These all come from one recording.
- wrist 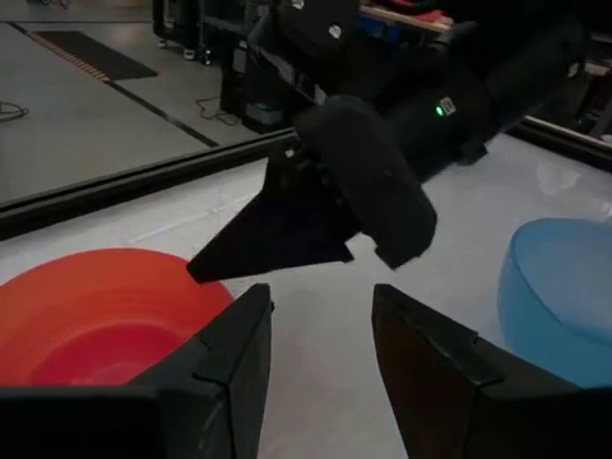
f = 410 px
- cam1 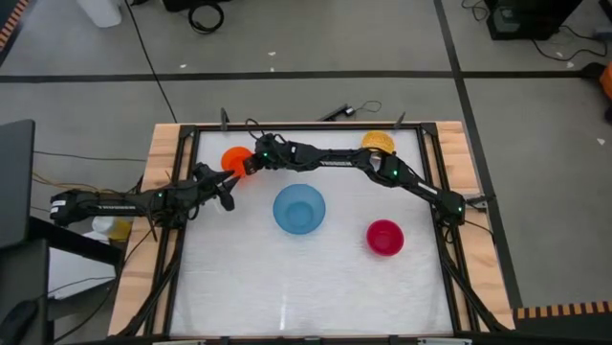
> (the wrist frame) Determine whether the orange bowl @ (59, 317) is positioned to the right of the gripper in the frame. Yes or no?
No.
